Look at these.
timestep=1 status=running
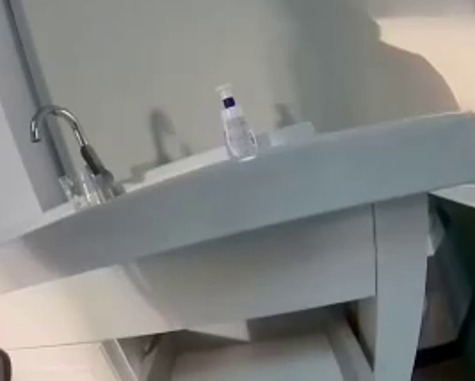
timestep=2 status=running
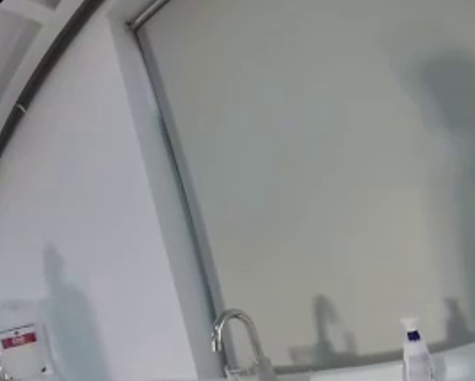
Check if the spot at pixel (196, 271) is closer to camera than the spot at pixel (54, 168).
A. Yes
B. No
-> A
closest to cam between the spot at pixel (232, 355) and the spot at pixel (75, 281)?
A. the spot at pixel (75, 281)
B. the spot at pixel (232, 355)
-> B
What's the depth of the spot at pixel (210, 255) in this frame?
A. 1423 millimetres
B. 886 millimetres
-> B
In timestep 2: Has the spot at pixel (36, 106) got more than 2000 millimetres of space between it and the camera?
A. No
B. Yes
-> A
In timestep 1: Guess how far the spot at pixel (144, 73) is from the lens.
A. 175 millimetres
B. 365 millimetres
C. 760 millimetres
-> C
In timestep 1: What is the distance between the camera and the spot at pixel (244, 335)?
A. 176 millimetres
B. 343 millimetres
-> B
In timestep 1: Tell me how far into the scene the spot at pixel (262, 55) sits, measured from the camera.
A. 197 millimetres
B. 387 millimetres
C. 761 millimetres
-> C
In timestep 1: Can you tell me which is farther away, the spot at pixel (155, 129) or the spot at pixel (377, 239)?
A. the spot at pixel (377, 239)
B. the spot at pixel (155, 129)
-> B
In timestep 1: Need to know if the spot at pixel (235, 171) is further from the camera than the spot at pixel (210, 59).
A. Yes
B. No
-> B
